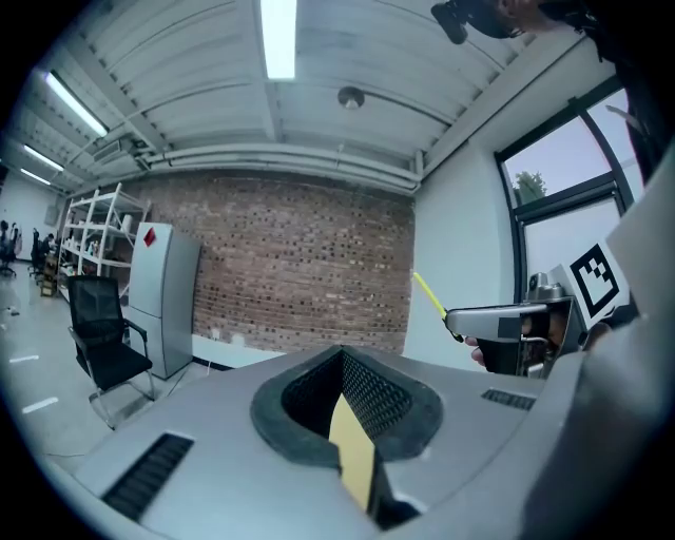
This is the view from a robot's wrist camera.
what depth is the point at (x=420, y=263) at 1.78 m
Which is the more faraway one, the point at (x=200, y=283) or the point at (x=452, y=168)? the point at (x=200, y=283)
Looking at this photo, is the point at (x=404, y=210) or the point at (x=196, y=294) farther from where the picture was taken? the point at (x=404, y=210)
